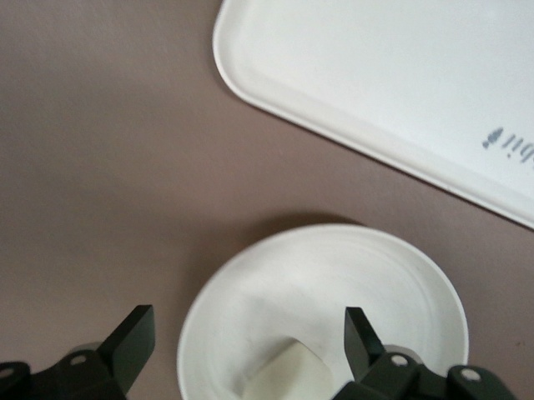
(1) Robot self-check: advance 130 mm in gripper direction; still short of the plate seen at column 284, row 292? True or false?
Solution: False.
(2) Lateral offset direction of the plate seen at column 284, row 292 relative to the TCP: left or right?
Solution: right
